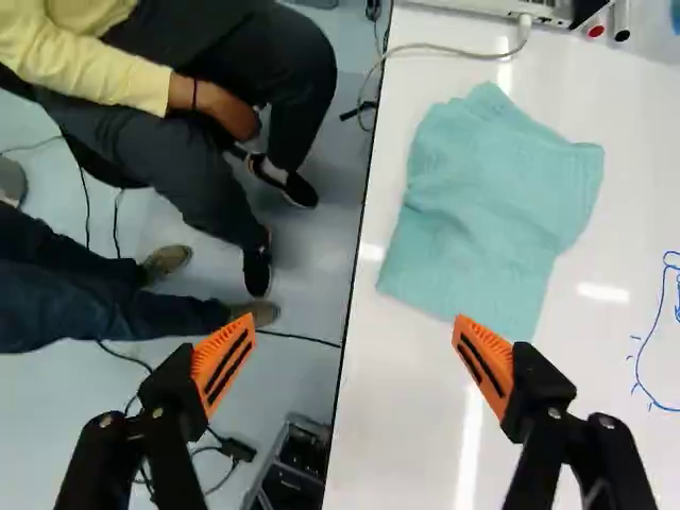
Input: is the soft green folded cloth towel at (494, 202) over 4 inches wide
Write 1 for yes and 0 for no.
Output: 1
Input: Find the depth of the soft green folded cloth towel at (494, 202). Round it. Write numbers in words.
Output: Nine inches
